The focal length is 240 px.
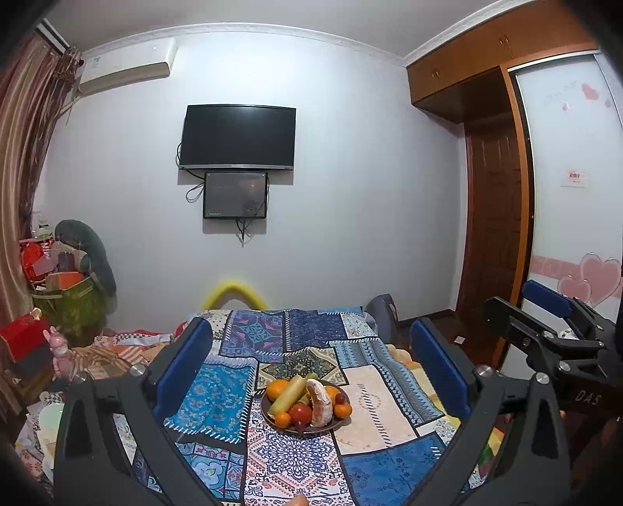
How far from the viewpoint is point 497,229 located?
1.664 m

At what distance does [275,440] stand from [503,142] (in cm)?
244.6

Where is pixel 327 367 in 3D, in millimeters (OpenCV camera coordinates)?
(42, 332, 625)

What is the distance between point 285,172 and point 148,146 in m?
0.981

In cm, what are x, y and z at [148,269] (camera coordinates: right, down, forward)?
(-108.4, 12.5, 131.8)

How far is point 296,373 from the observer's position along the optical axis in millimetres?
589

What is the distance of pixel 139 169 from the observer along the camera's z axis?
1.204 metres

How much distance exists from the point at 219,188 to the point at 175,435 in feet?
4.258

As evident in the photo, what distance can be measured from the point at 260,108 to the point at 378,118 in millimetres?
928

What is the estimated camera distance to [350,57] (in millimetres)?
1494

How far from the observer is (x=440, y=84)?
4.394ft

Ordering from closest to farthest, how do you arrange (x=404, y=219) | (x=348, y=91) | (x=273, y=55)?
1. (x=273, y=55)
2. (x=348, y=91)
3. (x=404, y=219)

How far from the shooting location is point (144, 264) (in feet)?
4.276

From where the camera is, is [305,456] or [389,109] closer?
[305,456]

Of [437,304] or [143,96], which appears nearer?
[143,96]

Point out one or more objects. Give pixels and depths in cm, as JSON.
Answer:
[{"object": "tomato", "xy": [301, 413], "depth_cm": 39.3}, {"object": "television", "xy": [237, 136], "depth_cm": 132.0}, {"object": "patchwork cloth", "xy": [381, 409], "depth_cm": 44.4}]

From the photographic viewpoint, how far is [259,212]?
1.429 m

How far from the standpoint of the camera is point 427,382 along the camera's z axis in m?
0.519
